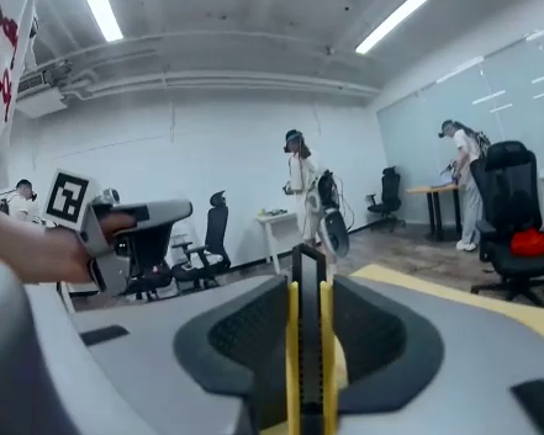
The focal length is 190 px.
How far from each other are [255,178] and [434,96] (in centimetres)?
311.8

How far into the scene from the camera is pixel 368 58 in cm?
246.5

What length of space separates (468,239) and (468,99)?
6.385 ft

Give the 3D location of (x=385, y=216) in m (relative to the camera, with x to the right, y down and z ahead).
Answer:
(2.250, 0.036, 3.314)

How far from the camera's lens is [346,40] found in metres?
2.052

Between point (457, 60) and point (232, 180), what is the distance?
3798 millimetres

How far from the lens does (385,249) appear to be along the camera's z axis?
7.394 ft

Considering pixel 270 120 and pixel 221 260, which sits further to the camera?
pixel 270 120

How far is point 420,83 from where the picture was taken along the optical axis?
1909mm

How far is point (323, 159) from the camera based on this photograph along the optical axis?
9.985 ft

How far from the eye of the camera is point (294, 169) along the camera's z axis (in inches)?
63.59

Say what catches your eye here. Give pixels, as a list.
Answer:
- yellow-and-black knife [306,339]

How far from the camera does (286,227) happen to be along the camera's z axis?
2.975 meters

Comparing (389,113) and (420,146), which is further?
(389,113)

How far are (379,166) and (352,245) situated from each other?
72.33 inches

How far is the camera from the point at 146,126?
2366 mm

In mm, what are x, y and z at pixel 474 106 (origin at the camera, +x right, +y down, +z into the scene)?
(2644, -1393, 1285)

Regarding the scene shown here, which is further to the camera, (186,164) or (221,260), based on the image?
(186,164)
